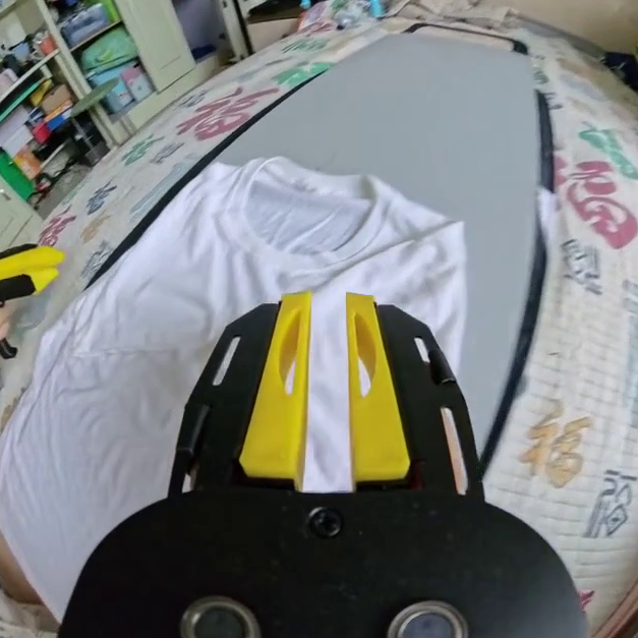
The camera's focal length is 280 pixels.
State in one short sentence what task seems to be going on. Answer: Two grippers seem to be handling a white T-shirt, perhaps to fold or straighten it.
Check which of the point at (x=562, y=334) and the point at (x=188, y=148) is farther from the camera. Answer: point at (x=188, y=148)
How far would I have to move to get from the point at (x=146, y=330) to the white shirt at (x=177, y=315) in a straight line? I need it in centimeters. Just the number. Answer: 4.9
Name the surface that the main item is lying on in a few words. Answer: a flat grey board on patterned bedding
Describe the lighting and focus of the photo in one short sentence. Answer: The scene is brightly and fairly evenly lit, with a slightly soft, wide-angle view.
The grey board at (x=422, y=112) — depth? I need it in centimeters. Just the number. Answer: 40.8
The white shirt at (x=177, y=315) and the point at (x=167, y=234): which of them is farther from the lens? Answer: point at (x=167, y=234)
